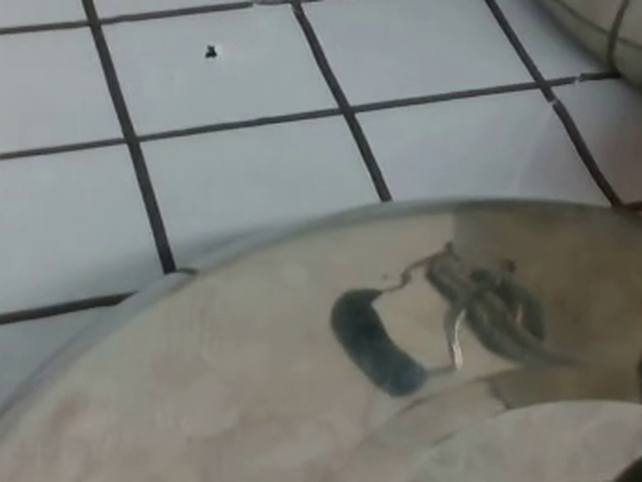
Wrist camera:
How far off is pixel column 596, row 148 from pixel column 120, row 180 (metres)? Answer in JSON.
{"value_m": 0.104}
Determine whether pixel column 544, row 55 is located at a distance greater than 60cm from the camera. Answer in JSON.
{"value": false}
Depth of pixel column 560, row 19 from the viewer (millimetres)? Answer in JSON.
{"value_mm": 280}
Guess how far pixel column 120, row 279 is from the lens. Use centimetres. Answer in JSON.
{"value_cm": 21.0}
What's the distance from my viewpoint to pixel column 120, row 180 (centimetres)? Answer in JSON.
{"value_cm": 22.8}
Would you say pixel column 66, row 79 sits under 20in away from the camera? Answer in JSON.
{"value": true}
